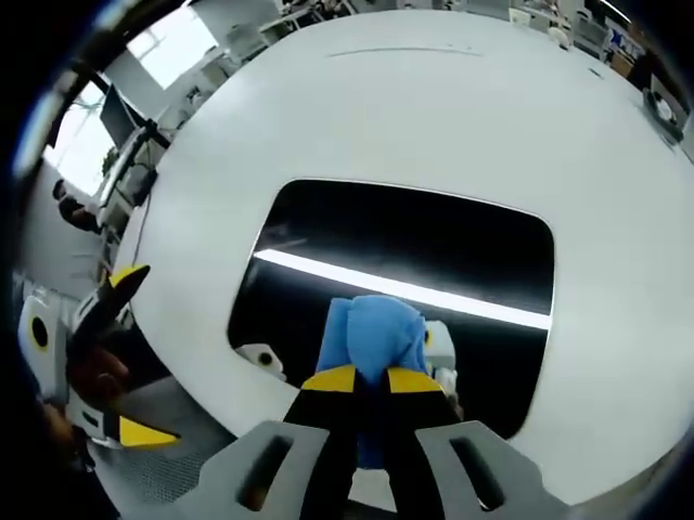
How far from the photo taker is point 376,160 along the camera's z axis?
18.3 cm

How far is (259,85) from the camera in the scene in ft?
1.117

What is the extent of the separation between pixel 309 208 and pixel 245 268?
0.244ft

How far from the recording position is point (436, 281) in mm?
137

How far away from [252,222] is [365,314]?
151 millimetres

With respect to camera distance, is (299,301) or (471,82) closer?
(299,301)

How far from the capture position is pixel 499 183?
0.492 feet

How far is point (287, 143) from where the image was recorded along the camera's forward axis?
22.4cm

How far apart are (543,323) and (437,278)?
3.16 inches

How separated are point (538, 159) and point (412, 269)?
0.539ft

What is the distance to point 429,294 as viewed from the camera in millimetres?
135

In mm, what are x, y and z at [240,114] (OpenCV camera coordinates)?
(-220, -272, 303)

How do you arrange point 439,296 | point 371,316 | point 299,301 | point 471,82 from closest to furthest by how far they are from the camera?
point 371,316, point 439,296, point 299,301, point 471,82

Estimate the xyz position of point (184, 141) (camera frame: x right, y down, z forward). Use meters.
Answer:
(-0.425, -0.296, 0.364)

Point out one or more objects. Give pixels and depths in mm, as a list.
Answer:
- white tabletop [434, 108]: 191 mm

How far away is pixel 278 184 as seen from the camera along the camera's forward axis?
0.204 meters

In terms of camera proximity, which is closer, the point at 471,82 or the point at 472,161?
the point at 472,161

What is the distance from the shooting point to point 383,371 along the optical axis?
101 millimetres
